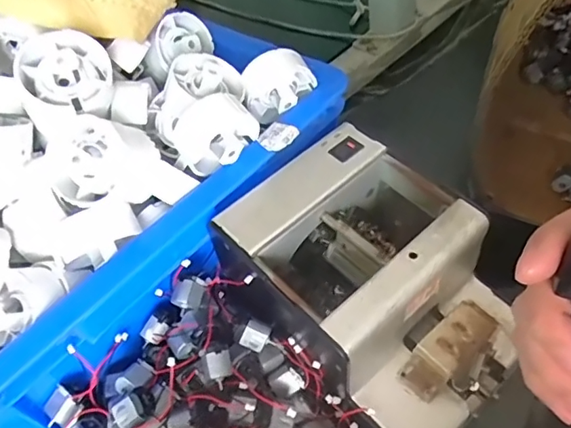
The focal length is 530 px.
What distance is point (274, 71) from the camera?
0.379m

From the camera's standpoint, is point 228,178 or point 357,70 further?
point 357,70

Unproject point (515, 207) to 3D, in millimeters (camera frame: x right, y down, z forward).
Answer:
(212, -6, 487)

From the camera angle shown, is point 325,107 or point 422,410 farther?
point 325,107

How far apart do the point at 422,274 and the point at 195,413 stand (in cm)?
16.4

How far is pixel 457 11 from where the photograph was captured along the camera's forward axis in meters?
0.632

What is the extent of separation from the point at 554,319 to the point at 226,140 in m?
0.226

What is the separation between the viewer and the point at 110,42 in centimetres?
35.9

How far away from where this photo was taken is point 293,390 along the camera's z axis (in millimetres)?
343

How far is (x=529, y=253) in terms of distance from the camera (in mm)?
202

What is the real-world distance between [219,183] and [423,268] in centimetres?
14.3

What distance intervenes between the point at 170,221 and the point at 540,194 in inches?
13.63

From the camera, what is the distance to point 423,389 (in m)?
0.320

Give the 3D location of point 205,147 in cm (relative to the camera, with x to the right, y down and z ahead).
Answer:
(-5.4, -4.5, 35.7)

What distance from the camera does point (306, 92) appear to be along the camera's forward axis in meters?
0.400

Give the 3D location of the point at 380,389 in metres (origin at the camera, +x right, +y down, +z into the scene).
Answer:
(0.058, 0.108, 0.323)

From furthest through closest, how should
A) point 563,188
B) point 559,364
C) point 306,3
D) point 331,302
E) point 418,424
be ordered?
point 306,3 → point 563,188 → point 331,302 → point 418,424 → point 559,364

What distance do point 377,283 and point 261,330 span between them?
3.58 inches

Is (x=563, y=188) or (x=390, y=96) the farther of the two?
(x=390, y=96)

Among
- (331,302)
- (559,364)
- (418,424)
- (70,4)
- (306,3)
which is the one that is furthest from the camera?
(306,3)

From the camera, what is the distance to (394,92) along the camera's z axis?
59.3cm

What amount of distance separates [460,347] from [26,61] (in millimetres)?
311

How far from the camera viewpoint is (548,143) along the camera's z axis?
534mm
